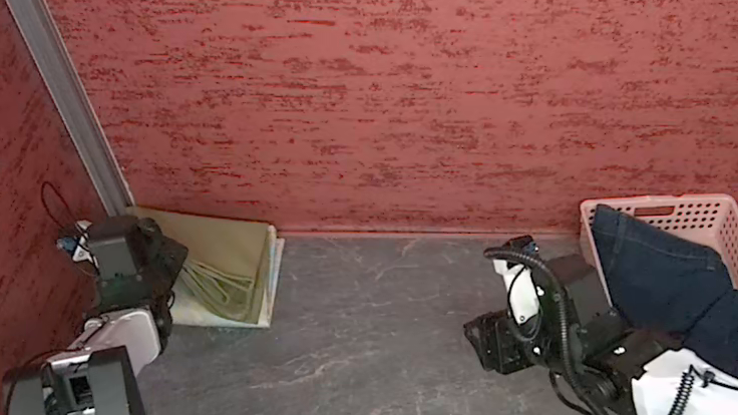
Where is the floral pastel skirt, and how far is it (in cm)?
(279, 245), 121.8 cm
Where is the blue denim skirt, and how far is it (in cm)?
(648, 263), 117.4 cm
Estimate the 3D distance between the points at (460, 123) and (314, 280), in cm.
34.6
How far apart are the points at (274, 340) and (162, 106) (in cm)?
38.3
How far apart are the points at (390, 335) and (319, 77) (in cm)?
39.0
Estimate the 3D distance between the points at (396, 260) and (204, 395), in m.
0.378
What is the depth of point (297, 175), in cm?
117.3
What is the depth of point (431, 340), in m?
1.104
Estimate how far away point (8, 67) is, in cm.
92.9
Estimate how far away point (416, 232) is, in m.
1.278
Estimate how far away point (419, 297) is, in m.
1.159
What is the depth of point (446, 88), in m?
1.043
